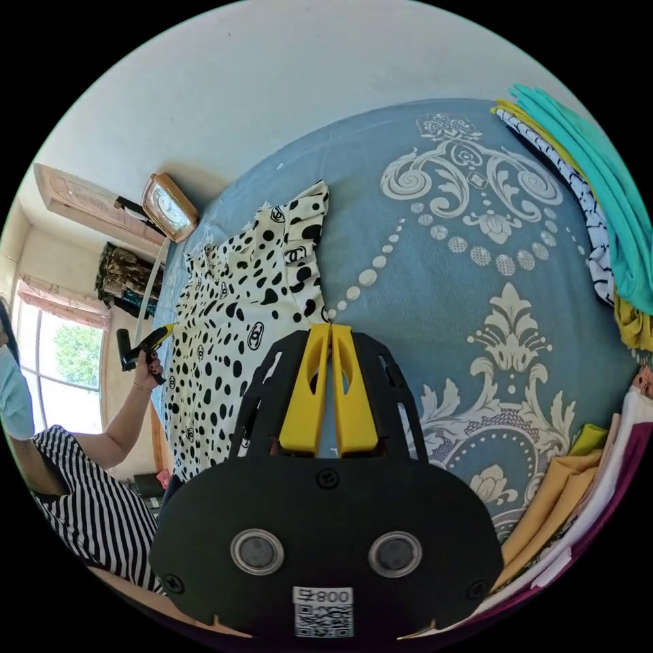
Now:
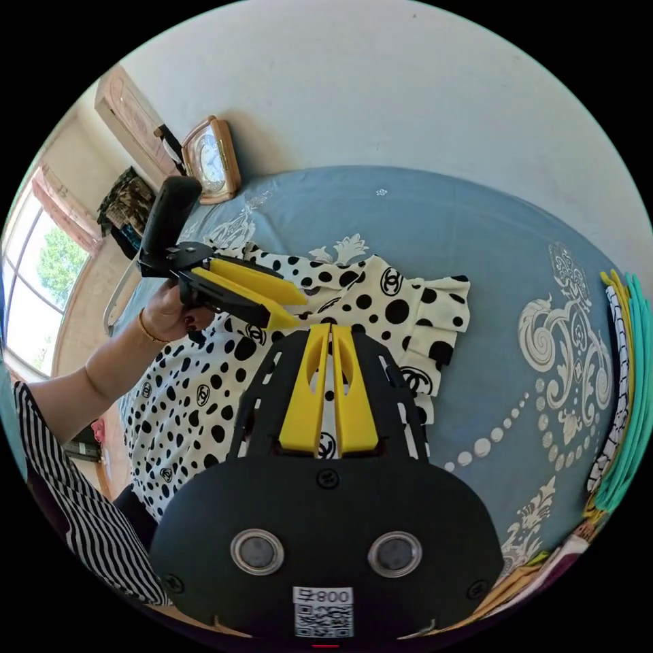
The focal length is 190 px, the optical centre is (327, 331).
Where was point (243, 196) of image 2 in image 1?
[202, 221]
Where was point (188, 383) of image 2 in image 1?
[192, 352]
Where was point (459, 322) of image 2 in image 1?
[317, 206]
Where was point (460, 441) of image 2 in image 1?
[345, 280]
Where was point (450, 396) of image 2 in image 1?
[327, 255]
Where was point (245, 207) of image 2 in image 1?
[205, 227]
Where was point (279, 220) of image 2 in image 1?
[225, 222]
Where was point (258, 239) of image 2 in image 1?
[215, 242]
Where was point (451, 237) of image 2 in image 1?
[322, 164]
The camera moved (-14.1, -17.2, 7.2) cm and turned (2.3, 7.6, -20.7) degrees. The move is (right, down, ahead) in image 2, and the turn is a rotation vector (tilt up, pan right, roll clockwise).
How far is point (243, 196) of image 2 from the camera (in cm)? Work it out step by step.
In image 1: (202, 221)
Lens distortion: too large to triangulate
Depth ≈ 60.2 cm
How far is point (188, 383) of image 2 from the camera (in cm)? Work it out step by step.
In image 1: (192, 352)
Lens distortion: too large to triangulate
Depth ≈ 31.1 cm
